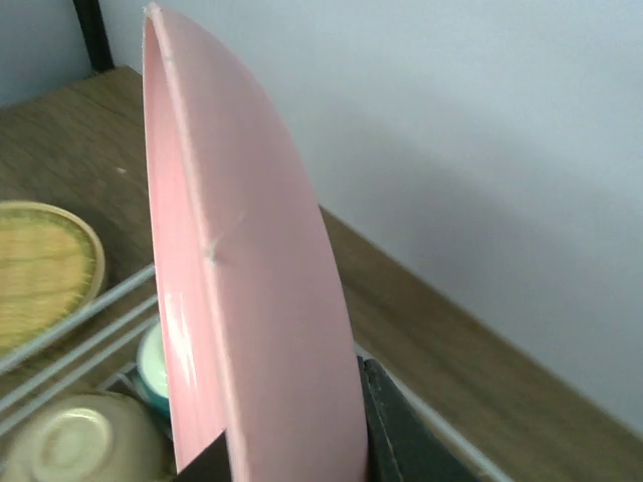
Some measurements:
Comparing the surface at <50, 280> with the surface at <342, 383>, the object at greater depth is the surface at <50, 280>.
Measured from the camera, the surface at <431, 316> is 50.9 centimetres away.
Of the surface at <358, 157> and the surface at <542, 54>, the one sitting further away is the surface at <358, 157>.
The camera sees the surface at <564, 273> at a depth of 41.0 centimetres.
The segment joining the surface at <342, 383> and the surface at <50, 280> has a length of 45.7 centimetres.
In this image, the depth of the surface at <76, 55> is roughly 69.0 centimetres.
